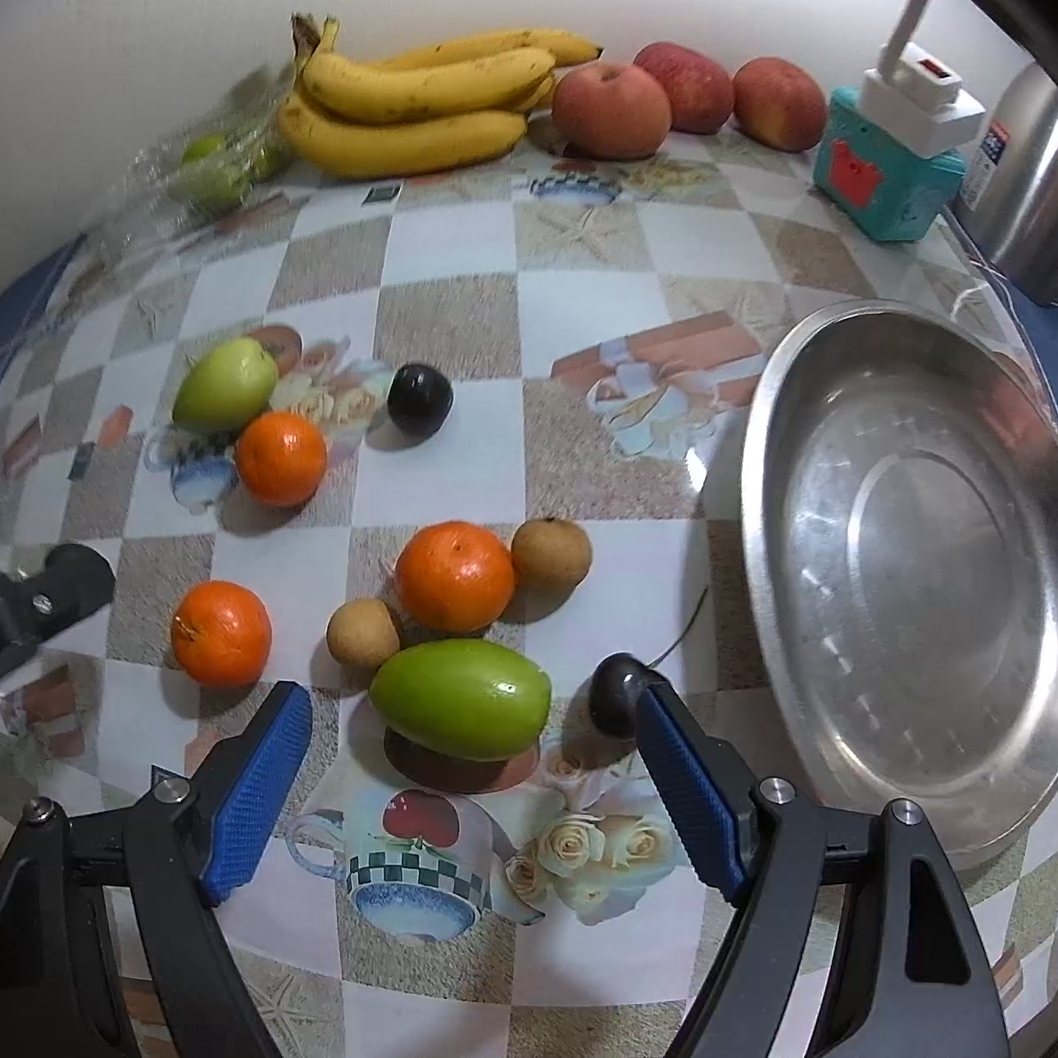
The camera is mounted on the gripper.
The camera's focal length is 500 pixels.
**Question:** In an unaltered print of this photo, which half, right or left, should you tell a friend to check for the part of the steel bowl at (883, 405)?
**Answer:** right

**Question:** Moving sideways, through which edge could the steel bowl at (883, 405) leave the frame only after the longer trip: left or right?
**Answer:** left

